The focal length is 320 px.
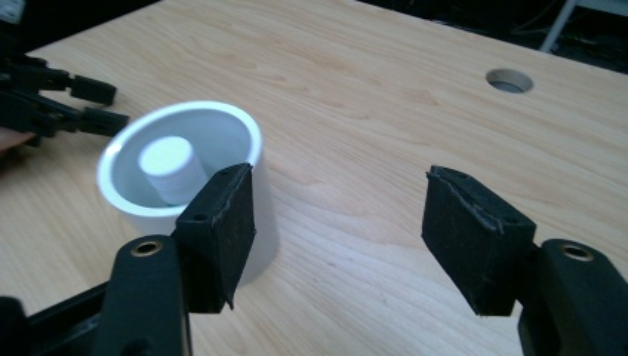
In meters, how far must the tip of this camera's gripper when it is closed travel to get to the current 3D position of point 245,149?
0.106

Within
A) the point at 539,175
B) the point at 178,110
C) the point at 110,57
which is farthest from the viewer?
the point at 110,57

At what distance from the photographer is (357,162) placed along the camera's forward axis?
29.2 centimetres

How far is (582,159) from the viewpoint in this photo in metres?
0.284

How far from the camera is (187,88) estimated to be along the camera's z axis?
382mm

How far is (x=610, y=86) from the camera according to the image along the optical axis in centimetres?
35.3

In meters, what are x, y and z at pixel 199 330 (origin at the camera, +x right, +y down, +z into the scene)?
(-0.073, 0.097, 0.204)

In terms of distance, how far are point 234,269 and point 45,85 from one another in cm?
35.4

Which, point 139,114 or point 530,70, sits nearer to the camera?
point 139,114

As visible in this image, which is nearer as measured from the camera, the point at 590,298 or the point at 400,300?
the point at 590,298

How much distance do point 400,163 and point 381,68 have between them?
15.8cm

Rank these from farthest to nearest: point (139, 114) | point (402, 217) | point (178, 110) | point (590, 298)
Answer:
point (139, 114) > point (402, 217) > point (178, 110) > point (590, 298)

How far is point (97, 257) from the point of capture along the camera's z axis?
0.240 m

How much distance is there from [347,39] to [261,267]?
1.132 feet

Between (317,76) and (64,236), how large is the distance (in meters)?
0.295

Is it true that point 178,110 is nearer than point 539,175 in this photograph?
Yes

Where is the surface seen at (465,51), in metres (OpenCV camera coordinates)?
(0.196, -0.162, 0.411)

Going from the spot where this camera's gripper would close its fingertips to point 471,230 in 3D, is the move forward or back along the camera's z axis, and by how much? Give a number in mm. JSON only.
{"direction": "back", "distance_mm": 34}

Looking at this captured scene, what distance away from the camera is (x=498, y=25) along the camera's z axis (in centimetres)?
170.3

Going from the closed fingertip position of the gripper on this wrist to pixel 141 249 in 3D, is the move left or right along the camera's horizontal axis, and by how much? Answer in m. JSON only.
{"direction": "left", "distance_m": 0.046}

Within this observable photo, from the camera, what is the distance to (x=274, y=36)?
45.7 centimetres

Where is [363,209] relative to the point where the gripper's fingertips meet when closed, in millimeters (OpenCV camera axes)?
(31, 19, 146)

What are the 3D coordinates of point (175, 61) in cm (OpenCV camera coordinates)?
(-18.2, -15.3, 42.3)

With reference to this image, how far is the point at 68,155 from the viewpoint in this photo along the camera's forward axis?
1.030ft

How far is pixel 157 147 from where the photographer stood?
158 millimetres

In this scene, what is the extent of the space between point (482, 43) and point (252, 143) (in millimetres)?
390

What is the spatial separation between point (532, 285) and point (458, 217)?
22 mm
